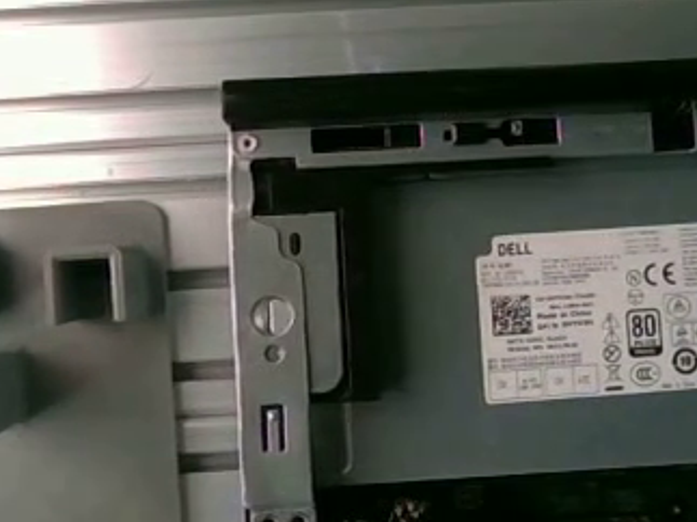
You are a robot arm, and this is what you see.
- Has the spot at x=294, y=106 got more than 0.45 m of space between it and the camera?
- no
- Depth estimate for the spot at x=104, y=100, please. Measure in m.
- 0.370 m
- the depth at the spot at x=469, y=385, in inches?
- 8.6 in
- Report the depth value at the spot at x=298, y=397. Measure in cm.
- 20.4 cm
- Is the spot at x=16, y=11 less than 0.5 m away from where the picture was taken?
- yes
